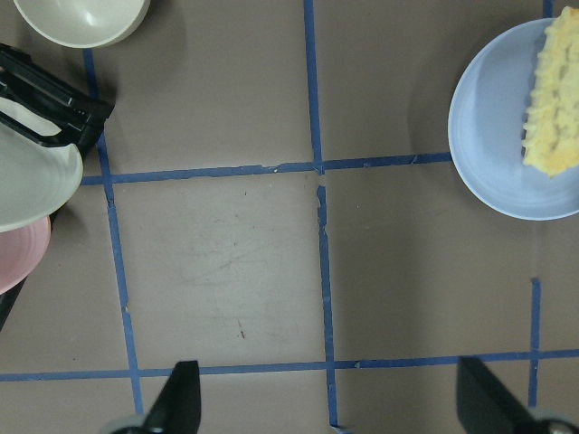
Looking through the camera, the bread at 552,126 is about 440 millimetres away.
To line the gripper up with the bread at 552,126, it needs to move 259 millimetres to the right.
